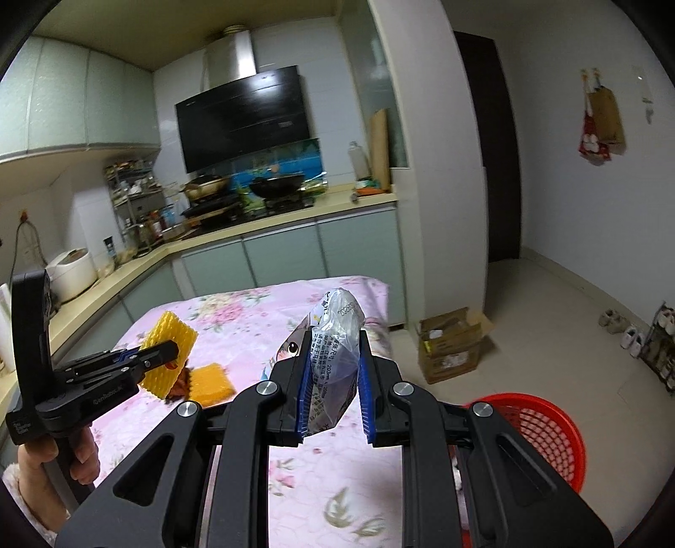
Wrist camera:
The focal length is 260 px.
Judging by depth only, is the point at (209, 232) nearer to the viewer than the point at (525, 154)?
=> yes
does the camera sit more than 0.72m from the point at (312, 161)
=> yes
How much distance separates the camera from the point at (174, 154)? A rough figure will do.
=> 1.4m
which is nearer, the point at (543, 318) or the point at (182, 165)
=> the point at (543, 318)
Could you work out the distance between the point at (525, 154) and the point at (543, 318)? A rough figure will do.
=> 1.4m
